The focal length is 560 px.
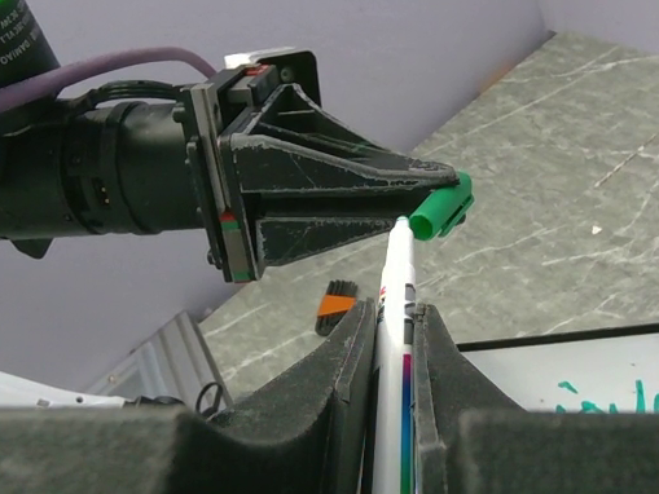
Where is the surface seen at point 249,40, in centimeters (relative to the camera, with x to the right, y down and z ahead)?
(-9.4, -25.0, 70.0)

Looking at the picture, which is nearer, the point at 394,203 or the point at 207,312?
the point at 394,203

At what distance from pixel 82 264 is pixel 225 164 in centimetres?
61.1

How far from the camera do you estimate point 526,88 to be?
0.79 m

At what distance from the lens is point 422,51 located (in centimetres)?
80.2

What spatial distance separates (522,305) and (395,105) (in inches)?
15.39

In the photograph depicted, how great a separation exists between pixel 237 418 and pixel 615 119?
709mm

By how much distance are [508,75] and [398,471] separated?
83.0cm

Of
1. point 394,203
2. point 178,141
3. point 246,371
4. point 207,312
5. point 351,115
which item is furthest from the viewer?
point 207,312

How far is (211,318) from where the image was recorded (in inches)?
31.89

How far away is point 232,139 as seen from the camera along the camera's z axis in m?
0.21

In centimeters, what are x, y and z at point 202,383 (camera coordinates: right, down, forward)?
(-15.5, 17.0, 73.4)

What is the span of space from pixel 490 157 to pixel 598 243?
0.721ft

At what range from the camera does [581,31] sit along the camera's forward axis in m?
0.80

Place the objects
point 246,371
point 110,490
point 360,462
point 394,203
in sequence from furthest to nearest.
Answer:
1. point 246,371
2. point 394,203
3. point 360,462
4. point 110,490

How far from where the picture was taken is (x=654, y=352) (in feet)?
0.94

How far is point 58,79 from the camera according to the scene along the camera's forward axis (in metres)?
0.23

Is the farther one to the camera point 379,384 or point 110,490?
point 379,384

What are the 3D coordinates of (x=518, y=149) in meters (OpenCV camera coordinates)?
(0.249, -0.129, 0.711)

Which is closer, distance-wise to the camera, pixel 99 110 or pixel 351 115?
pixel 99 110

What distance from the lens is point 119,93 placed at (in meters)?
0.27

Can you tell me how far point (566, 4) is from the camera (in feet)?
2.59

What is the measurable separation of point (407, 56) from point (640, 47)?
0.32m
